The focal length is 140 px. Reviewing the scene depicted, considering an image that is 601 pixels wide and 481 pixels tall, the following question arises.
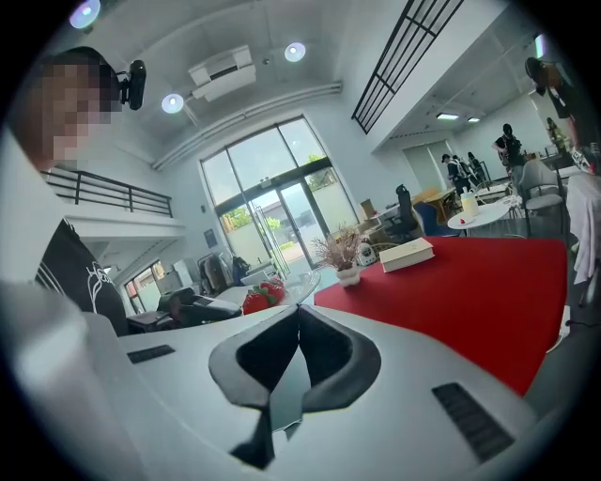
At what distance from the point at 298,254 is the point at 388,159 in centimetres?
381.6

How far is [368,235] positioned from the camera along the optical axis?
9.213 ft

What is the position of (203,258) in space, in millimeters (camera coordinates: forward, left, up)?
(3021, 2362, -494)

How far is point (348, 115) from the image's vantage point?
3416 mm

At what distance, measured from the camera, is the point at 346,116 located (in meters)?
3.420

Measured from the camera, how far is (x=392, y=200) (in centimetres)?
348.7

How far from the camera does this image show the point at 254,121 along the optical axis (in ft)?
10.873

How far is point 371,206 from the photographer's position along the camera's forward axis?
3080 mm

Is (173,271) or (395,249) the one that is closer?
(395,249)

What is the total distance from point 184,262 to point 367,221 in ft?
15.605

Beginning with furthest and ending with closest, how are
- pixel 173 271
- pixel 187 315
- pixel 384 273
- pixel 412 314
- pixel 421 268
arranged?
pixel 173 271, pixel 384 273, pixel 421 268, pixel 412 314, pixel 187 315

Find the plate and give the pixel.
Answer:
[296,282]

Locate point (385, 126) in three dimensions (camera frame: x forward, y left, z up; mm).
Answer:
(2486, -1948, 2591)

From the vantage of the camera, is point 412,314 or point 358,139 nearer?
point 412,314

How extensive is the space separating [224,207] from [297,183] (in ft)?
6.874

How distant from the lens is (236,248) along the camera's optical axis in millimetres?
3669

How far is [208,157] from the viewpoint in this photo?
3590 mm

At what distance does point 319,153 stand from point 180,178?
419.2cm
